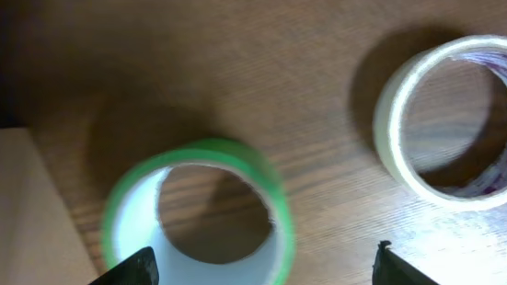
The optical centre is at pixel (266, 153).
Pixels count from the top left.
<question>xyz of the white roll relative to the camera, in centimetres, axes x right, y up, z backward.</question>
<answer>(12.1, 5.2, -15.3)</answer>
